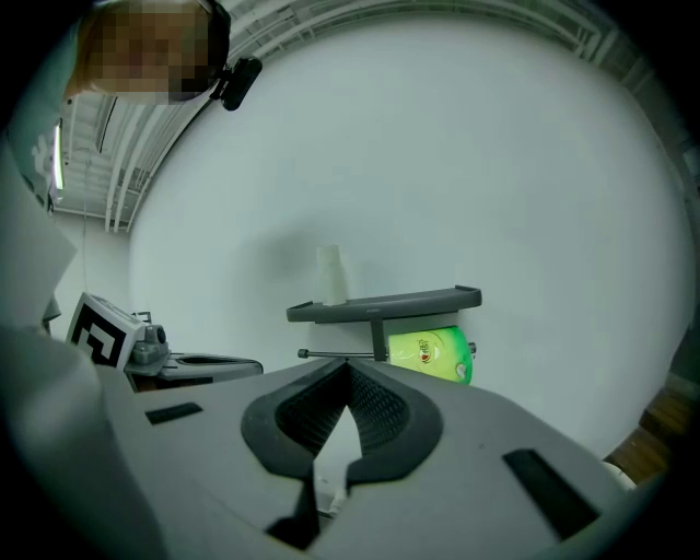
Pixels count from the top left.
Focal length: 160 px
Prompt: Is the surface at (475, 224) nearer the camera than the surface at (247, 249) is?
Response: yes

Prompt: I want to know how far the surface at (283, 193) is from the camera. No need to be exact.
Response: I'd say 15 inches.

Prompt: What is the depth value of the surface at (366, 177)? No need to be exact.
Response: Looks like 12 inches.

